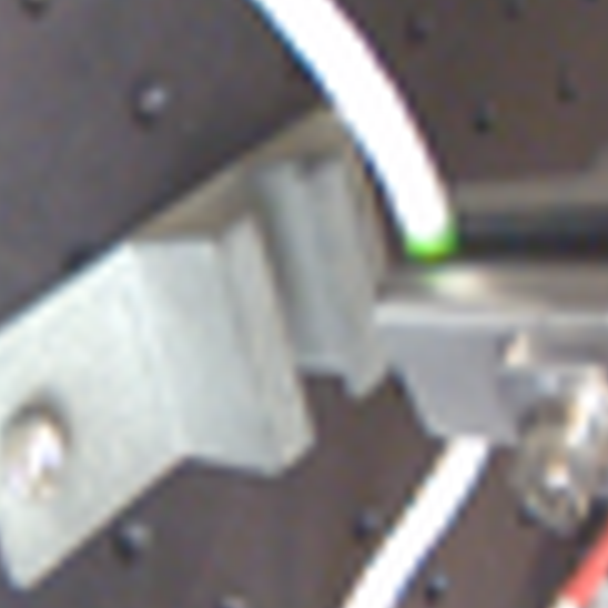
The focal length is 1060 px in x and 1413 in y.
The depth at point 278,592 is 193 millimeters.
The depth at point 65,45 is 163 millimeters.
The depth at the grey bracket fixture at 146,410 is 171 millimeters.
